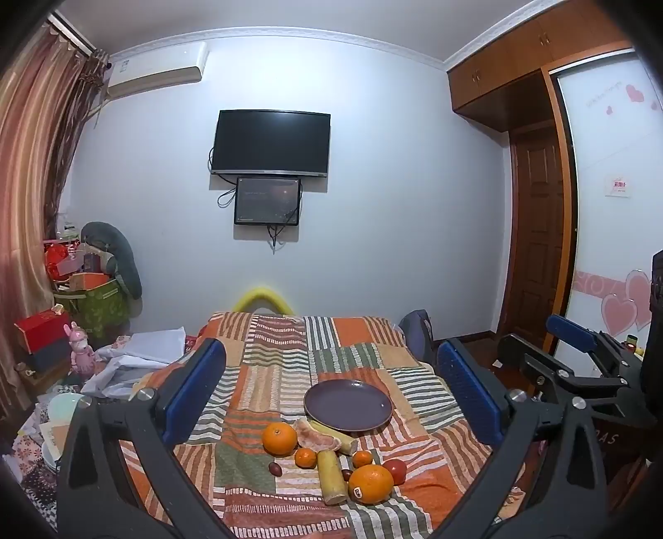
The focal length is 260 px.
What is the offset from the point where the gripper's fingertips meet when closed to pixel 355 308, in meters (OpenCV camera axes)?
(0.160, 0.249, 1.612)

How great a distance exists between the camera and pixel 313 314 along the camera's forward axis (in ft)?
5.51

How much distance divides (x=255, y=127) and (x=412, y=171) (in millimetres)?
1107

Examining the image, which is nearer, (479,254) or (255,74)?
(255,74)

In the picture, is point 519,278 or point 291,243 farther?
point 519,278

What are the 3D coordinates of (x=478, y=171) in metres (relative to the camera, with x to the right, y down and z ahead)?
(1.246, -0.815, 1.809)

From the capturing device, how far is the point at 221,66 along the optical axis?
1.26 meters

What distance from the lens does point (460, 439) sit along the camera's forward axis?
368 mm

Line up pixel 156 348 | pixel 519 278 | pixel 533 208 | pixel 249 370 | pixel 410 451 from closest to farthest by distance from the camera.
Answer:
1. pixel 410 451
2. pixel 249 370
3. pixel 156 348
4. pixel 533 208
5. pixel 519 278

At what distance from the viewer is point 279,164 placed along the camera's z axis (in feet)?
4.63

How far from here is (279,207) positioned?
145.3 cm

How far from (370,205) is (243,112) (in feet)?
3.40

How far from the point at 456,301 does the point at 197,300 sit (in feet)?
6.47

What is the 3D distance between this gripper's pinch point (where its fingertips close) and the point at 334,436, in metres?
0.36

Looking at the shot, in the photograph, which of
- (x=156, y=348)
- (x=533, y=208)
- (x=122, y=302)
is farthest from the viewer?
(x=533, y=208)

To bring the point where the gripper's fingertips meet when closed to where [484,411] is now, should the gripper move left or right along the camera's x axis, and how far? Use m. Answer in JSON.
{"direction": "right", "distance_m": 0.056}

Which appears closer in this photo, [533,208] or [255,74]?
[255,74]

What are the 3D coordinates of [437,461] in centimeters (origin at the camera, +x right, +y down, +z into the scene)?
(18.8, 34.7, 32.9)

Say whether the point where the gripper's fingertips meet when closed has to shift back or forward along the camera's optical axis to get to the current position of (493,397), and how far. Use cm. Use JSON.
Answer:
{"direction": "back", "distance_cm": 6.1}

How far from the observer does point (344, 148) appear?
155.0 centimetres

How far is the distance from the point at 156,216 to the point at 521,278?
285.4 cm

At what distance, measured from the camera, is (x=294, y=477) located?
300 millimetres

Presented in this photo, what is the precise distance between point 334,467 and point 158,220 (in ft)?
5.45

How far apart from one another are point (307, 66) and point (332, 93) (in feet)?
0.97

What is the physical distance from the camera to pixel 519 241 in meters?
1.80

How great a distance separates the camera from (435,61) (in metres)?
1.50

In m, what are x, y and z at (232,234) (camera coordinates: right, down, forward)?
(-0.619, -0.202, 1.489)
